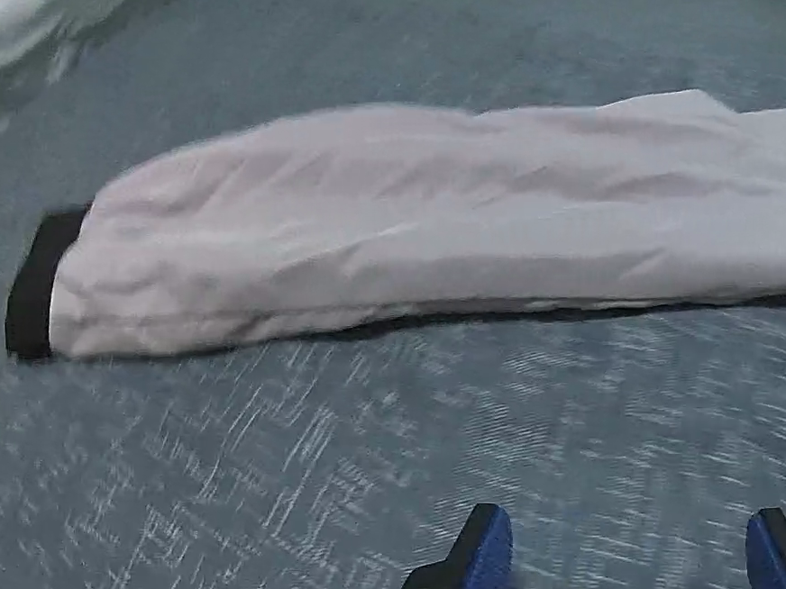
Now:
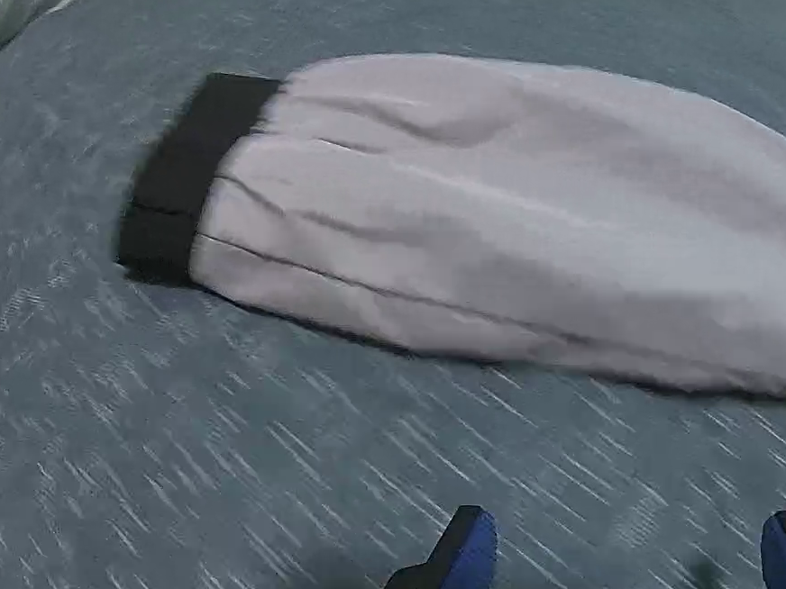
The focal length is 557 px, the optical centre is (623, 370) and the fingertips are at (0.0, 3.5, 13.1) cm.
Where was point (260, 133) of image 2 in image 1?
[76, 243]
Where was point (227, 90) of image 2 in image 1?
[56, 221]
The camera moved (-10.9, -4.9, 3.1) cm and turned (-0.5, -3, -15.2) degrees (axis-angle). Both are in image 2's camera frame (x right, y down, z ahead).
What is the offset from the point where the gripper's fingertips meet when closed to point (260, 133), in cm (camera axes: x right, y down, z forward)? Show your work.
Same point in image 1: (76, 243)
Lens distortion: too large to triangulate
Depth by eye ≈ 14.5 cm
Right of the camera ≈ -12.2 cm
Down from the camera ≈ -7.9 cm
Offset = (right, down, depth) - fingertips = (-12.2, -7.9, 14.5) - (0.0, 3.5, 13.1) = (-12.2, -11.4, 1.4) cm
Would closing now pinch that exact spot? no
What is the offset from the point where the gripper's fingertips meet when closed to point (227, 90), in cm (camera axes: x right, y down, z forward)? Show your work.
Same point in image 1: (56, 221)
Lens distortion: too large to triangulate
Depth by eye ≈ 15.2 cm
Right of the camera ≈ -15.1 cm
Down from the camera ≈ -10.7 cm
Offset = (right, down, depth) - fingertips = (-15.1, -10.7, 15.2) - (0.0, 3.5, 13.1) = (-15.1, -14.2, 2.1) cm
Would closing now pinch that exact spot? no
